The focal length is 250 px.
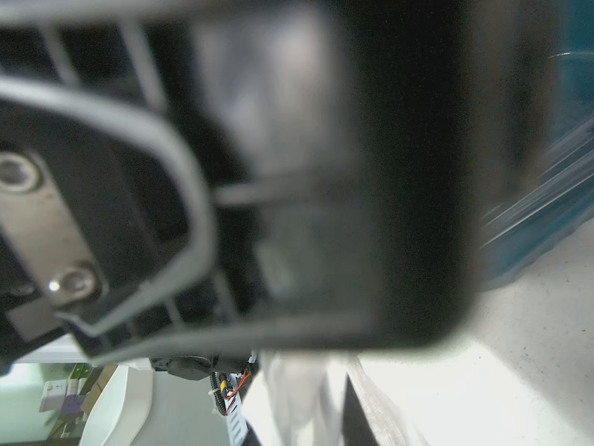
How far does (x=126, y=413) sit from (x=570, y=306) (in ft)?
2.154

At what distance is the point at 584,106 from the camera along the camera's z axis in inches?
8.59

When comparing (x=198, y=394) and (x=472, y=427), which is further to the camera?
(x=198, y=394)

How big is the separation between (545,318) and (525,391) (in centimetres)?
5.1

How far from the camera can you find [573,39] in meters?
0.217

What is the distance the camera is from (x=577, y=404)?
0.159 m

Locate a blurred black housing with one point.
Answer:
(306, 192)

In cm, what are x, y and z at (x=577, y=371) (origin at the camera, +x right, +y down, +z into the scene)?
(18.5, 9.2, 16.5)

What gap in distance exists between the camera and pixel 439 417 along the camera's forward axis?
0.664 ft

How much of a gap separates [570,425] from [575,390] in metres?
0.021

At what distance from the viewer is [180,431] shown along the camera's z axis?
0.438 m

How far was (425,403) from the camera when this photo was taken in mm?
212

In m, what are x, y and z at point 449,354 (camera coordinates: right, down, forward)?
(0.131, 0.106, 0.216)

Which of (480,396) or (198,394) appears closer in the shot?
(480,396)

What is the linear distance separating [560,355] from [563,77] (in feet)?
0.724

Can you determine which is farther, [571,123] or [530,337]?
[571,123]

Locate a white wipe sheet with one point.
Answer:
[289,405]

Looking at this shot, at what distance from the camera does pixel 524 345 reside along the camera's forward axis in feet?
0.613

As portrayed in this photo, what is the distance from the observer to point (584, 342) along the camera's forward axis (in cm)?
16.8
